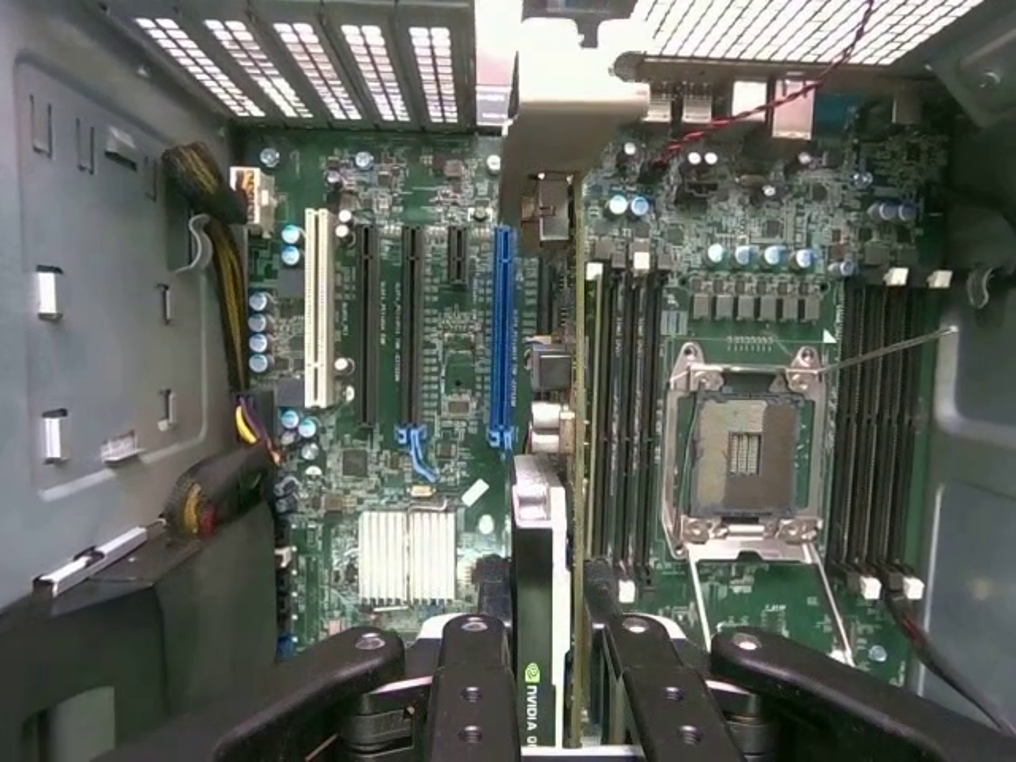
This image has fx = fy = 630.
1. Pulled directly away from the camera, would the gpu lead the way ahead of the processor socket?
No.
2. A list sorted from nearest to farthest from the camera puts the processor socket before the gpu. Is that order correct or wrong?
Wrong.
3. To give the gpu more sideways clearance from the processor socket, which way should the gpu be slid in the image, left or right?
Left.
